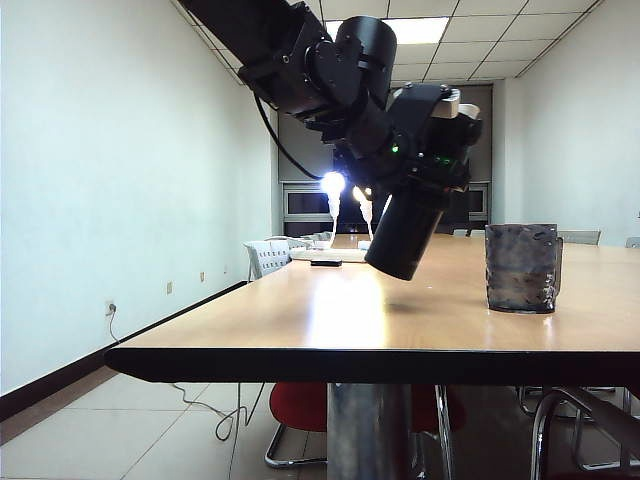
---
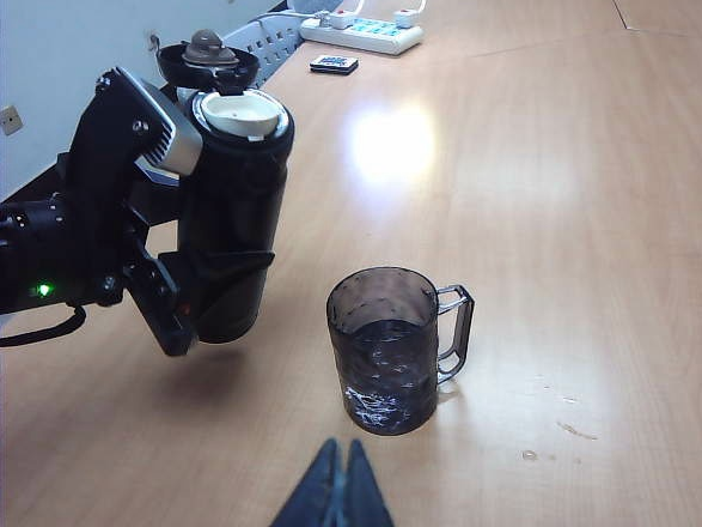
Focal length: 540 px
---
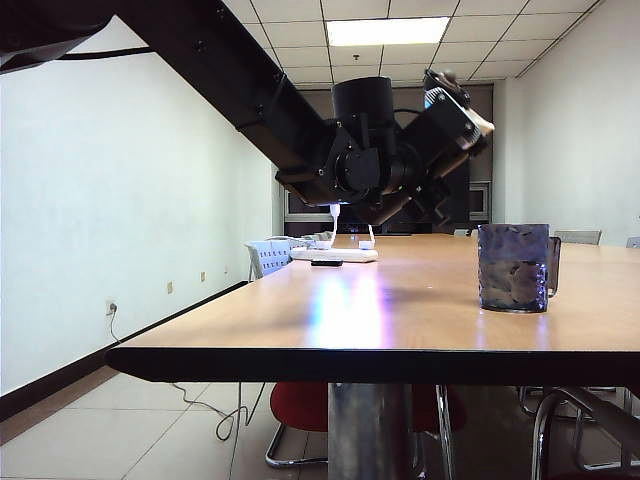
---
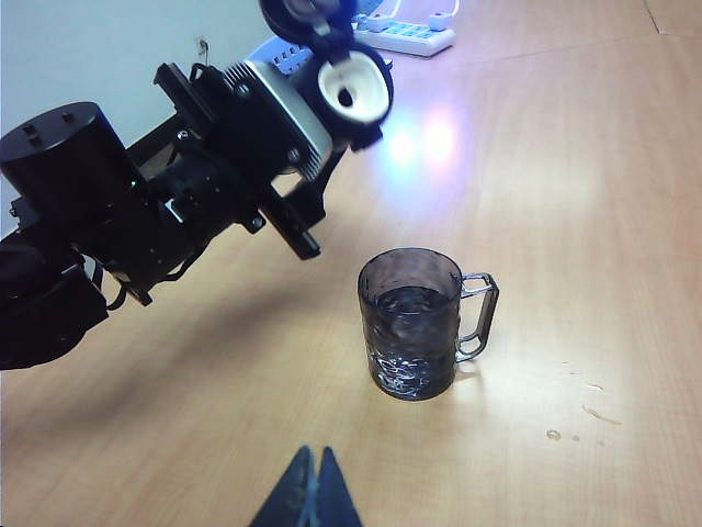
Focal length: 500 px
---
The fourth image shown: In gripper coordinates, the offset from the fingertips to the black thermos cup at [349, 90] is 0.5 centimetres to the right, 5.3 centimetres up and 25.8 centimetres forward.
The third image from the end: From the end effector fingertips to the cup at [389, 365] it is 25.4 centimetres.
